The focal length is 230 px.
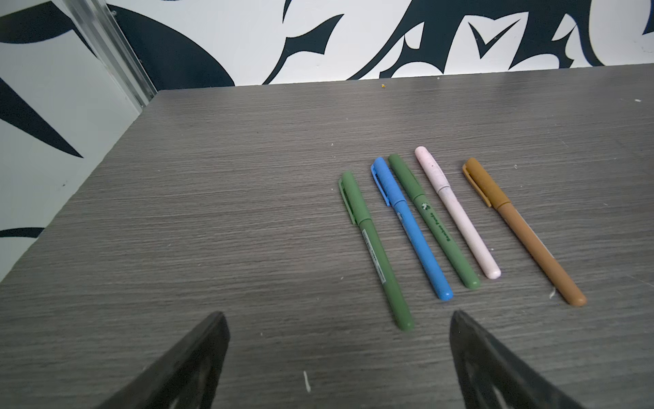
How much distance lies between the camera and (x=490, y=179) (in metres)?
0.221

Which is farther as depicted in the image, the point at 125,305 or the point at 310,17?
the point at 310,17

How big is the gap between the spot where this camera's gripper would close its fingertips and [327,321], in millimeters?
71

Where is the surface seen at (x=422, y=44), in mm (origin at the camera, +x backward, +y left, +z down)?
(-391, -149, -242)

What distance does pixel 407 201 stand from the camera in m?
0.221

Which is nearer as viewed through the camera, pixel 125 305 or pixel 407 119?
pixel 125 305

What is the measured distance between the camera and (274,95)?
361 millimetres

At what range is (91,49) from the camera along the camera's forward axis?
1.083 ft

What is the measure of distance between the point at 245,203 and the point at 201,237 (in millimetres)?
47

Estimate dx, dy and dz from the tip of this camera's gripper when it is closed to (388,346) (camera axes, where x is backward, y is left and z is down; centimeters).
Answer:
(-5.4, -3.5, 4.0)

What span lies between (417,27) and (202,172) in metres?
0.386

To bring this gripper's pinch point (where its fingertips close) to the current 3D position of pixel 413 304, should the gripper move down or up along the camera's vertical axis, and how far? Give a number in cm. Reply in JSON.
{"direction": "down", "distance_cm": 2.2}

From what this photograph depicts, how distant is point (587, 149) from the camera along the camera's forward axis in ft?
0.866

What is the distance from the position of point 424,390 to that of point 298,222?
0.143 metres

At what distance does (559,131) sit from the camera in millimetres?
286

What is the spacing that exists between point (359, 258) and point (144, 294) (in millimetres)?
166

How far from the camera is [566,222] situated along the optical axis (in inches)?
7.99

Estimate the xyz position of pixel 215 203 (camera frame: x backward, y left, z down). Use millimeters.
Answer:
(-228, 120, 8)

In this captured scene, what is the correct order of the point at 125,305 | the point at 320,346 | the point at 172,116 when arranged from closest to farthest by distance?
1. the point at 320,346
2. the point at 125,305
3. the point at 172,116

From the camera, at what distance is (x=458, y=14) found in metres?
0.366

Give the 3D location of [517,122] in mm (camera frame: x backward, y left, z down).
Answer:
(-300, -239, -89)

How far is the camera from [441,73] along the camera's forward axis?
0.427 meters

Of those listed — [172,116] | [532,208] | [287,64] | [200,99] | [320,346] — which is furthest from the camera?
[287,64]

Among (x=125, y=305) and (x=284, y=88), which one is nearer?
(x=125, y=305)

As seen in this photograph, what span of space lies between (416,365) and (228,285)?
0.141 m

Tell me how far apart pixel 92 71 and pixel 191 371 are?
1.496 feet

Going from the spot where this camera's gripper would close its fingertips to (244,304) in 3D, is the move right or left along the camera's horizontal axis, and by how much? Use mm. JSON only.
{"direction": "left", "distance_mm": 66}
